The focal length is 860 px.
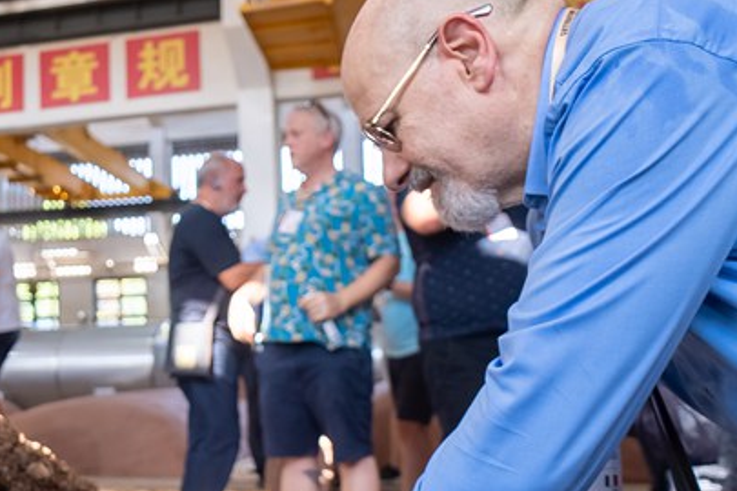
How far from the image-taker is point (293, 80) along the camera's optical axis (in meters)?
6.65

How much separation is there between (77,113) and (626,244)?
22.2ft

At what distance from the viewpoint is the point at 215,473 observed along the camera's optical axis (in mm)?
2998

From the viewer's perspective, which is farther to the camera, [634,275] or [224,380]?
[224,380]

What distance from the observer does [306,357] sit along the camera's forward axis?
8.72 ft

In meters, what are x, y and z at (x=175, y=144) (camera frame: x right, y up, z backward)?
(-3.67, 1.92, -16.15)

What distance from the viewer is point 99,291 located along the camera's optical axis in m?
15.5

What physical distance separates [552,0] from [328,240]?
1742mm

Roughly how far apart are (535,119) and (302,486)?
202 centimetres

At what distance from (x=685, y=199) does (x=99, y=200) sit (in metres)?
12.2

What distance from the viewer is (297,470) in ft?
8.91

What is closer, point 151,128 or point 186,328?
point 186,328

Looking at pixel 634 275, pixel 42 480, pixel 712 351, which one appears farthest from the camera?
pixel 42 480

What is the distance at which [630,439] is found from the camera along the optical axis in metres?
3.81

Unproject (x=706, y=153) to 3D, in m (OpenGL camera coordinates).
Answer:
(0.27, 0.07, -0.77)

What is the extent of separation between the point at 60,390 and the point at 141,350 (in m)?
1.01

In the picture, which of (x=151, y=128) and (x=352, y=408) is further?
(x=151, y=128)

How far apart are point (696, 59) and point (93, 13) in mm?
7003

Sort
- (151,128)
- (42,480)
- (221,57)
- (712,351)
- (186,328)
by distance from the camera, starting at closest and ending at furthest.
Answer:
(712,351) → (42,480) → (186,328) → (221,57) → (151,128)

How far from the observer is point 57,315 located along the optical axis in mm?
15533

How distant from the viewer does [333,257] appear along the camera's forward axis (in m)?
2.67

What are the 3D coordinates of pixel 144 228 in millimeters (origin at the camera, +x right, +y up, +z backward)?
(-4349, 345, -16324)

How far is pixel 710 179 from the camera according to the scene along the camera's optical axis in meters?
0.76
